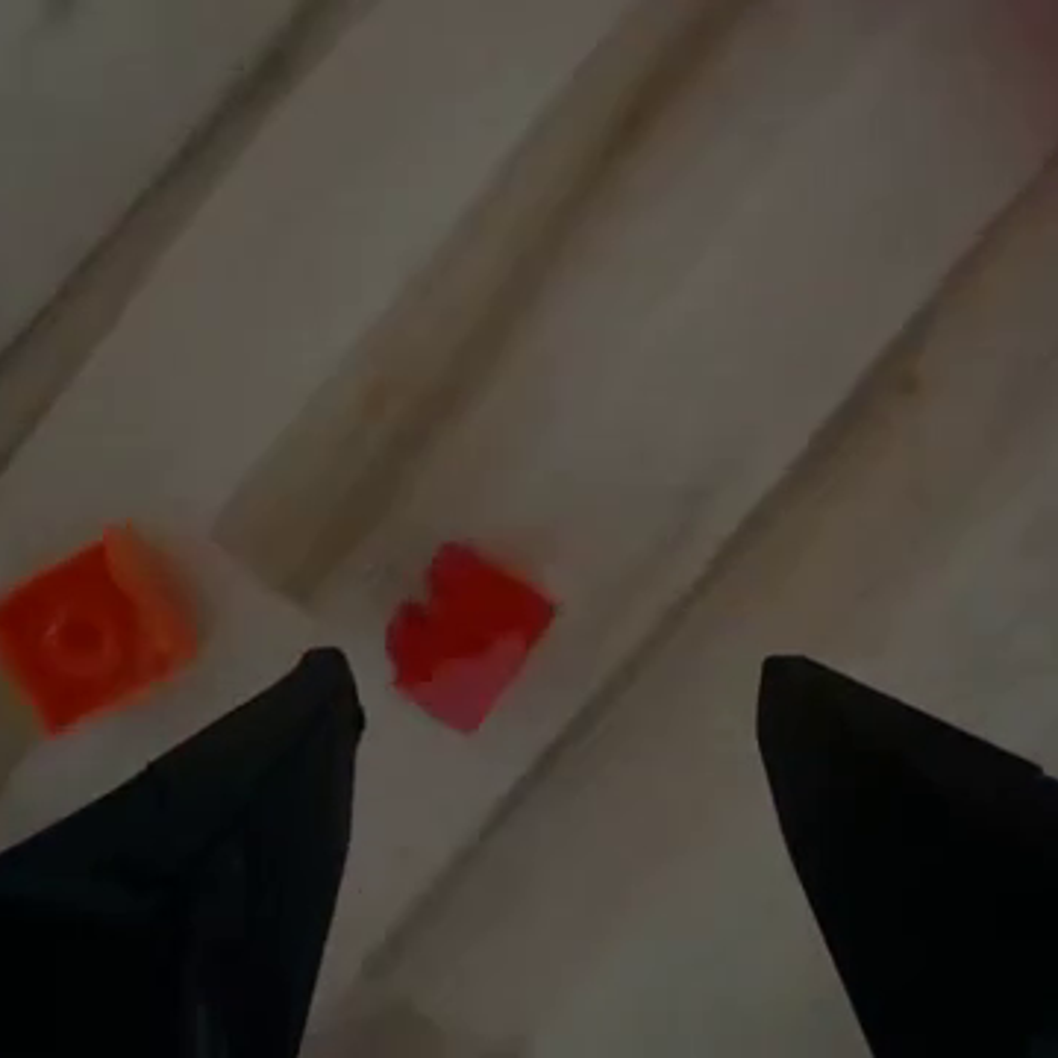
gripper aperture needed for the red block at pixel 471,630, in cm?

Approx. 2.7 cm

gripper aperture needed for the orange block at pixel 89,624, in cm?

Approx. 4.0 cm

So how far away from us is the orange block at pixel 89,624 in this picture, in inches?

Approx. 7.5 in

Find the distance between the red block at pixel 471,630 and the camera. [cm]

Approx. 18.9 cm

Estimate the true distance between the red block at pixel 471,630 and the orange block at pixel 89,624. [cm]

Approx. 7.7 cm

